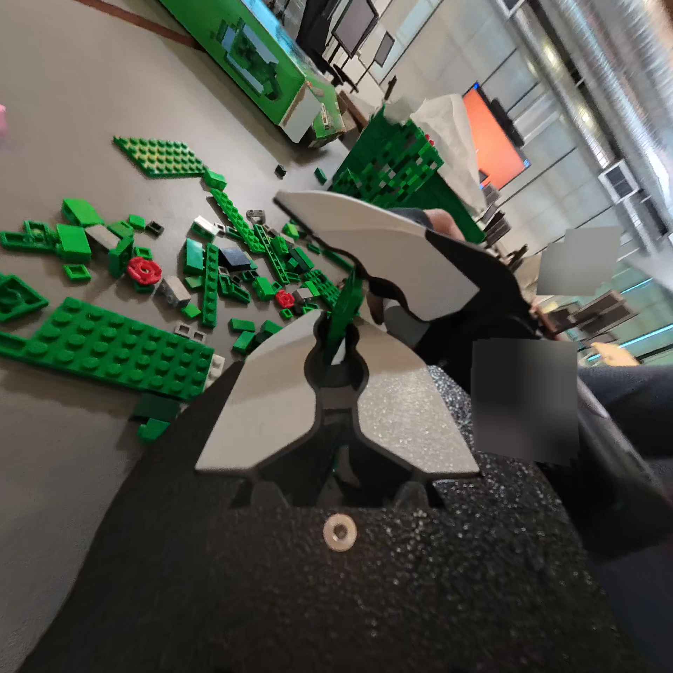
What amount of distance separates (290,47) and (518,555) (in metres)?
0.619

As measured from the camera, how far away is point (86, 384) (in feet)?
0.379

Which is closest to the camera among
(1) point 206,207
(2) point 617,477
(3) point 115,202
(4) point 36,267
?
(2) point 617,477

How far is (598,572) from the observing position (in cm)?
19.9

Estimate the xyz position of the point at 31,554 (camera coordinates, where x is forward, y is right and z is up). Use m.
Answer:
(0.085, -0.092, -0.066)

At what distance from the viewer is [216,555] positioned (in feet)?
0.153

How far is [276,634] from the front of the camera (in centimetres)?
3.9

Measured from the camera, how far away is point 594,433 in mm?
108

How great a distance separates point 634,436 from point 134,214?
45.0cm

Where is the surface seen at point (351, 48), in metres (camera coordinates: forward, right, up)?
(2.149, 0.111, 2.191)

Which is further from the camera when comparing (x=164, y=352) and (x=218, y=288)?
(x=218, y=288)

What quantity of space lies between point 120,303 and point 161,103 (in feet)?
0.773

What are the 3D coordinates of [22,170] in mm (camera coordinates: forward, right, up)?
(142, -159, 84)

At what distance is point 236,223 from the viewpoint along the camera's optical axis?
9.09 inches

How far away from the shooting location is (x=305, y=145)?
17.65 inches

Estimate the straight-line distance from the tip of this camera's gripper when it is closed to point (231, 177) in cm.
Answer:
22.1

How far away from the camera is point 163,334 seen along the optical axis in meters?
0.142

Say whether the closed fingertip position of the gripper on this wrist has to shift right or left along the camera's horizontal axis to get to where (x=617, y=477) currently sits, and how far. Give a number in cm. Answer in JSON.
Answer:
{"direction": "right", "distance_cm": 9.2}

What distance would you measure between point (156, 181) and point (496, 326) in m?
0.242

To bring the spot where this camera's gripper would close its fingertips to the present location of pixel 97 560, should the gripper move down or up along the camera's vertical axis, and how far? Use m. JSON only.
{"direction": "down", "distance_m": 0.048}

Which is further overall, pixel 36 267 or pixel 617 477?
pixel 36 267

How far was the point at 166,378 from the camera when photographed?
0.131 meters

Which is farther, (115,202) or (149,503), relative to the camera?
(115,202)

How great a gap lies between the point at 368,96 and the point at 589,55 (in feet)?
10.001

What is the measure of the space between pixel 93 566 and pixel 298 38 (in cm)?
222.9

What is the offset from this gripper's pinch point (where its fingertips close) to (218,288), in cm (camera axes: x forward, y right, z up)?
(4.7, -8.0, 2.3)

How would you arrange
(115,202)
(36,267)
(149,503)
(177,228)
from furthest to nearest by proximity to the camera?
1. (177,228)
2. (115,202)
3. (36,267)
4. (149,503)
